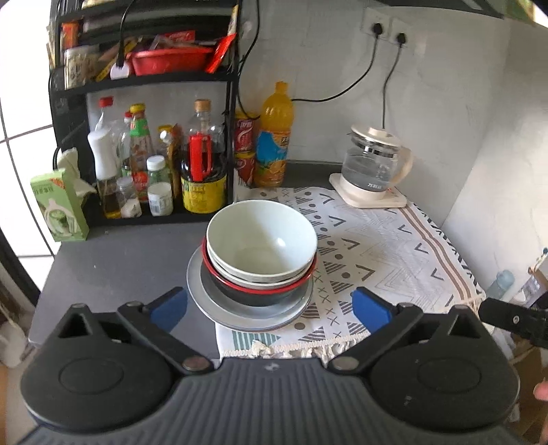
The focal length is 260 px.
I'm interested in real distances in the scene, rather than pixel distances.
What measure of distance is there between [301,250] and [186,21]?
21.71 inches

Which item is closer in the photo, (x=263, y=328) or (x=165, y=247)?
(x=263, y=328)

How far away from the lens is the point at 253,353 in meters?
0.34

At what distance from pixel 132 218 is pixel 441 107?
3.397ft

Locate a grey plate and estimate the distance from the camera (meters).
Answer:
[205,291], 0.360 meters

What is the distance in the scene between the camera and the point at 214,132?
0.46 m

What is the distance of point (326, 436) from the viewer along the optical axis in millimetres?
37

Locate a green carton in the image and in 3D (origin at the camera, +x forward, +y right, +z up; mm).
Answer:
(58,205), at (384, -432, 47)

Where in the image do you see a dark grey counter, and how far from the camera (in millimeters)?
[113,259], 438 millimeters

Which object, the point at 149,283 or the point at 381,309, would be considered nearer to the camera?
the point at 381,309

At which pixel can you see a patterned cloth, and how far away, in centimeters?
(383,246), 55.7 centimeters

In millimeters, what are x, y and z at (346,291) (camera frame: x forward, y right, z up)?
(451, 141, -117)

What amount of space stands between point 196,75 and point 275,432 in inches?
18.86

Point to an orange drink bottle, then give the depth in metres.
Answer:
(274, 136), 0.589 metres

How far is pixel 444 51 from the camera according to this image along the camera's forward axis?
551mm

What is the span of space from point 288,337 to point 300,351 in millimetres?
31

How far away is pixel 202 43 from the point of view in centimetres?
44.0

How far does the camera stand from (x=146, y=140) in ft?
1.54

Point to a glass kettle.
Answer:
(373, 164)

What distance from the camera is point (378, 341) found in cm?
7.0

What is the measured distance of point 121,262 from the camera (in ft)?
1.43

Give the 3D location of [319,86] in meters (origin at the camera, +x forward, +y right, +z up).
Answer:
(0.605, 0.131, 0.381)

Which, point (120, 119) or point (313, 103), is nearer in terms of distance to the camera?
point (120, 119)
